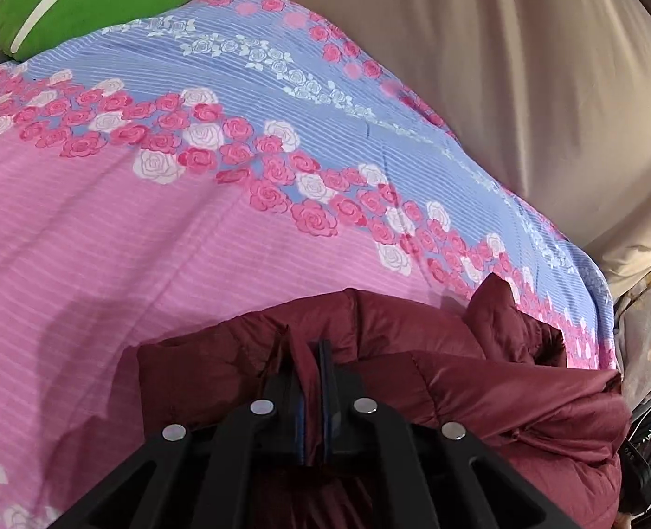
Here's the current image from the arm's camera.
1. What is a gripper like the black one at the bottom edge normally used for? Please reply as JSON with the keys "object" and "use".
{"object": "gripper", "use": "grasping and holding things"}
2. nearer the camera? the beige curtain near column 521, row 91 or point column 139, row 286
Point column 139, row 286.
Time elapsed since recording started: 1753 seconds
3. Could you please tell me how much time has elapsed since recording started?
1753 seconds
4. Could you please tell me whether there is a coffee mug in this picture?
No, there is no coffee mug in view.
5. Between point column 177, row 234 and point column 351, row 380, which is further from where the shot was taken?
Point column 177, row 234.
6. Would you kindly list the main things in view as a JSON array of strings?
["pink and blue fabric with a rose pattern", "maroon puffy garment", "black gripper", "beige fabric", "green item with a white stripe"]
